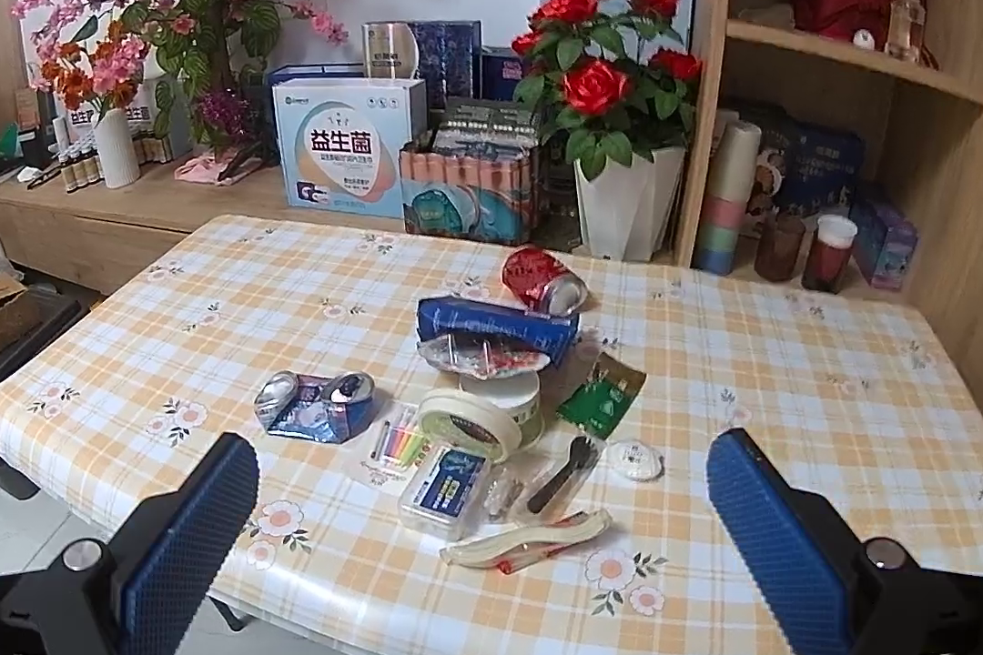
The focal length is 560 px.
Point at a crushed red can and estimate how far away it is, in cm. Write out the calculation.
Location: (544, 277)
Opposite edges: (509, 256), (575, 312)
Span in the image = sqrt((575 - 509)^2 + (312 - 256)^2) = 87 px
Real span: about 10.9 cm
Depth = focal length * real span / span in the image = 560 * 10.9 / 87 = 70.2 cm
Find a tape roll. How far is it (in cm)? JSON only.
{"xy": [476, 418], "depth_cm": 42.2}
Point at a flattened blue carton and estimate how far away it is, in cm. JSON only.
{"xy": [494, 327], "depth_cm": 50.7}
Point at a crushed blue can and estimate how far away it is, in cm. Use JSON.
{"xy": [317, 405], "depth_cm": 52.3}
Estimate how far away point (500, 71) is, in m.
0.976
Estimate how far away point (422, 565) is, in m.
0.389
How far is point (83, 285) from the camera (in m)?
1.242
